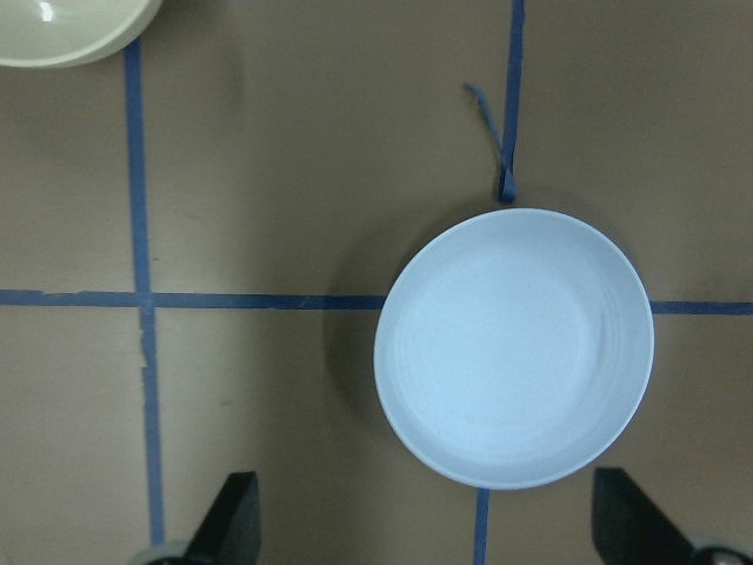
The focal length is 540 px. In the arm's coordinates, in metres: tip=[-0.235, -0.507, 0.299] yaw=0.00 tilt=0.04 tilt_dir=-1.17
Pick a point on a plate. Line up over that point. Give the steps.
Plate: at (513, 346)
Going straight down, the gripper lands at: (390, 310)
Gap right in the image ≈ 0.102 m
Gap up in the image ≈ -0.037 m
Image right, in the arm's axes = (cos(yaw), sin(yaw)) = (cos(0.00), sin(0.00)) = (1.000, 0.000)
Image up, in the arm's axes = (-sin(yaw), cos(yaw)) = (0.000, 1.000)
Move = gap right × image right + gap up × image up = 0.102 × (1.000, 0.000) + (-0.037) × (0.000, 1.000) = (0.102, -0.037) m
Target = tip + move = (-0.235, -0.507) + (0.102, -0.037) = (-0.133, -0.544) m
Length of the move = √(0.102² + (-0.037)²) = 0.109 m
Already lined up (within 0.02 m)? 0.109 ≥ 0.02, so no
